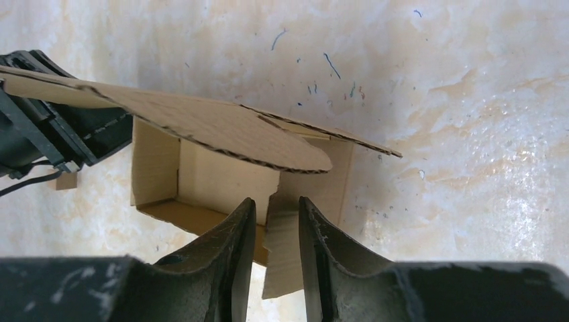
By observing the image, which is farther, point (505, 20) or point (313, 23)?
point (313, 23)

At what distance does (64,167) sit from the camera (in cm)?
23.9

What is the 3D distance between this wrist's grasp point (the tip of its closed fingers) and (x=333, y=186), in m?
0.07

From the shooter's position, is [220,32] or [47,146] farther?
[220,32]

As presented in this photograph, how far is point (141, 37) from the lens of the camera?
31.9 cm

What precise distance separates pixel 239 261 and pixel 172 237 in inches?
9.95

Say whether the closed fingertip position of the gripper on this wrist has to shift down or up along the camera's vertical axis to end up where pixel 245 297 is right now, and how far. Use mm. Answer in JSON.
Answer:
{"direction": "down", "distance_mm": 32}

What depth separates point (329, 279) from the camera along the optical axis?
6.4cm

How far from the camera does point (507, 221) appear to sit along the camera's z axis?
0.18m

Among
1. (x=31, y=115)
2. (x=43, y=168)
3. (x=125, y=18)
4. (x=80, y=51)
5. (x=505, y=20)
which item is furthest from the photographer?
(x=43, y=168)

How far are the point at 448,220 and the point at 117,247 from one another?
1.220 ft

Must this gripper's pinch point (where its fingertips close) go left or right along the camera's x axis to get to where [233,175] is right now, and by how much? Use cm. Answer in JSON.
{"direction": "left", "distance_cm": 4.5}

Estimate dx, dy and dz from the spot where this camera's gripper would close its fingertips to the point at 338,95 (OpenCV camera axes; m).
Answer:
(0.045, -0.072, 0.073)

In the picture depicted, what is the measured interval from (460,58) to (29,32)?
0.57 metres

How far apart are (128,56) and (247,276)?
1.042ft

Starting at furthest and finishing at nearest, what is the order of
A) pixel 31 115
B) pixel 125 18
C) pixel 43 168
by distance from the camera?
pixel 43 168
pixel 125 18
pixel 31 115

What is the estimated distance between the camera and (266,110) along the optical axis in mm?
252

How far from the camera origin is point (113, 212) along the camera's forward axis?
14.34 inches

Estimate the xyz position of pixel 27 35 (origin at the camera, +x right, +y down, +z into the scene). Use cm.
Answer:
(-38.7, -19.2, 43.2)

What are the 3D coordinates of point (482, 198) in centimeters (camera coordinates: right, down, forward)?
(12.7, 2.3, 18.4)

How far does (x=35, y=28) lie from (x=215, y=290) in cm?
55.1

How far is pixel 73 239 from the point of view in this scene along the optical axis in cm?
41.1

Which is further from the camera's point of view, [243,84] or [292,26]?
[243,84]

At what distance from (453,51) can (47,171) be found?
1.741 ft

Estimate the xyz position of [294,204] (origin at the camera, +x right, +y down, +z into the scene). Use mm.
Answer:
(6, 24, 172)

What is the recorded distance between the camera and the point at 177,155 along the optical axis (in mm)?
305

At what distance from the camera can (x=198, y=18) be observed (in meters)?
0.28
